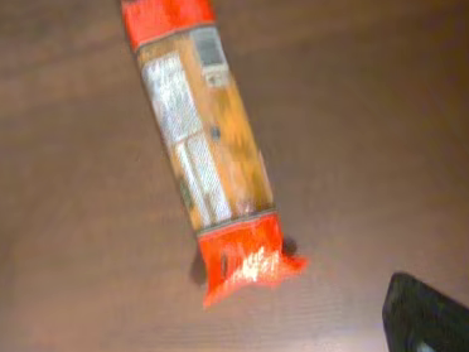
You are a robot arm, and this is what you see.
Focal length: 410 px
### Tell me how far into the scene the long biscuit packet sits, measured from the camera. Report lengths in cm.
35 cm.

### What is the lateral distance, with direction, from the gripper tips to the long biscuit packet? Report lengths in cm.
3 cm right.

